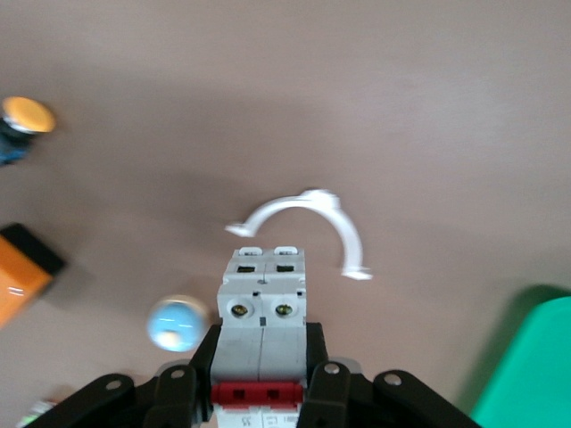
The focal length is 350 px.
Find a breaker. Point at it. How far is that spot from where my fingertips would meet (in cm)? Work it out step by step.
Where the fingertips would meet: pixel (264, 341), depth ≈ 16.4 cm
Breaker: pixel (264, 299), depth ≈ 13.7 cm
Ahead = object depth − fingertip depth = 13.7 − 16.4 = -2.7 cm
Right of the fingertips ≈ 0.2 cm
Down from the fingertips ≈ -2.7 cm
Total distance = √(ahead² + right² + down²) = √((-2.7)² + 0.2² + (-2.7)²) = 3.8 cm
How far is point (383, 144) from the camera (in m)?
0.34
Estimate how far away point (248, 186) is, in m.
0.36
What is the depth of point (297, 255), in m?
0.17
